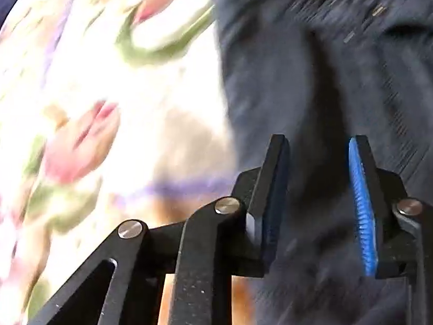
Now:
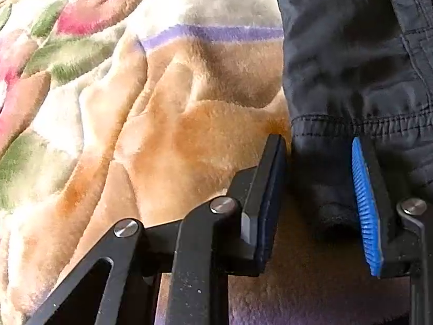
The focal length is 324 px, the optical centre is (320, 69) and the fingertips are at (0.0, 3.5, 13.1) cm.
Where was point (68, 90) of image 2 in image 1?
[67, 242]
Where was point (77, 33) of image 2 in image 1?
[63, 179]
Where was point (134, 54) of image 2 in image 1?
[115, 209]
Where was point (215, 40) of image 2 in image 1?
[183, 197]
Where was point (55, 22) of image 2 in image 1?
[42, 159]
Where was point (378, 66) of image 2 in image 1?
[333, 237]
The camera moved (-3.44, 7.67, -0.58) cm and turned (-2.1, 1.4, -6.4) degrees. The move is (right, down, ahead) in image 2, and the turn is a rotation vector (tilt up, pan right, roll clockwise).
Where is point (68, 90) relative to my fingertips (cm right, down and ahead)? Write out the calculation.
In image 1: (67, 242)
Lens distortion: too large to triangulate
Estimated depth ≈ 14.4 cm
Right of the camera ≈ -14.5 cm
Down from the camera ≈ 1.2 cm
Offset = (right, down, depth) - fingertips = (-14.5, 1.2, 14.4) - (0.0, 3.5, 13.1) = (-14.5, -2.3, 1.3) cm
Is that point where the fingertips would close? no
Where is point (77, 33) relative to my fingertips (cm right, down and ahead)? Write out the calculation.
In image 1: (63, 179)
Lens distortion: too large to triangulate
Estimated depth ≈ 17.5 cm
Right of the camera ≈ -16.6 cm
Down from the camera ≈ -2.4 cm
Offset = (right, down, depth) - fingertips = (-16.6, -2.4, 17.5) - (0.0, 3.5, 13.1) = (-16.6, -5.9, 4.4) cm
Is that point where the fingertips would close? no
